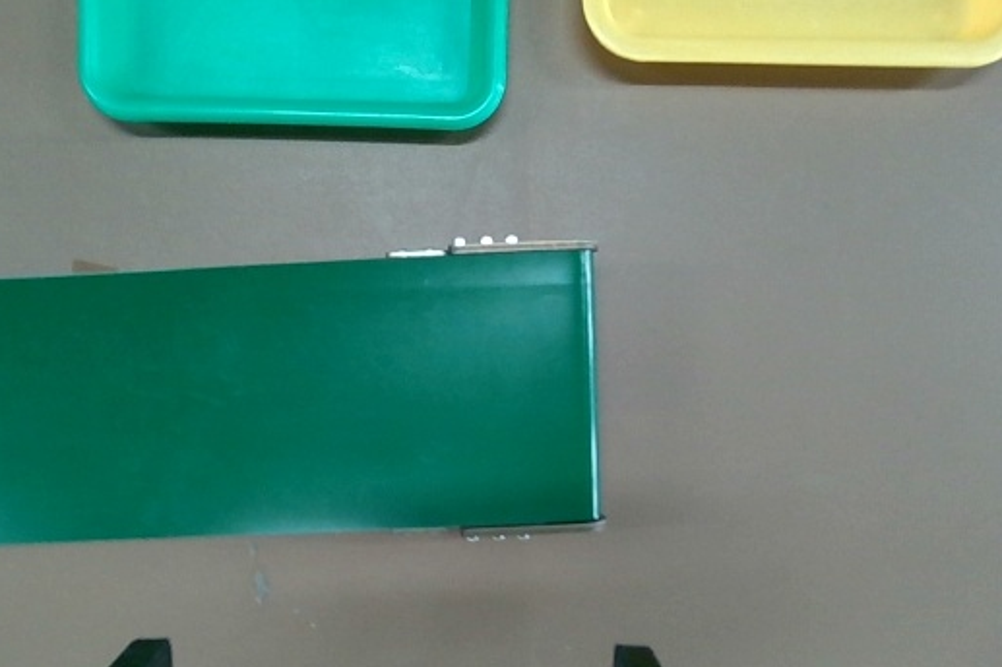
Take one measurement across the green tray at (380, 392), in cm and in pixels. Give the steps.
True size ≈ 14.4 cm
Edge pixels: (205, 270), (212, 533)
Size in pixels = √((212 - 205)² + (533 - 270)²) = 263 px
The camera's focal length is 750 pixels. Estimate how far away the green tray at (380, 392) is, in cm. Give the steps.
Distance = focal length · true size / size in pixels = 750 · 14.4 / 263 = 41.1 cm
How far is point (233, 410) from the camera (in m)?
0.410
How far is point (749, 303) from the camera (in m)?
0.473
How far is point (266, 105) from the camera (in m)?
0.449
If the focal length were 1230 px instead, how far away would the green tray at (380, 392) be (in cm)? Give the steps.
Distance = focal length · true size / size in pixels = 1230 · 14.4 / 263 = 67.3 cm
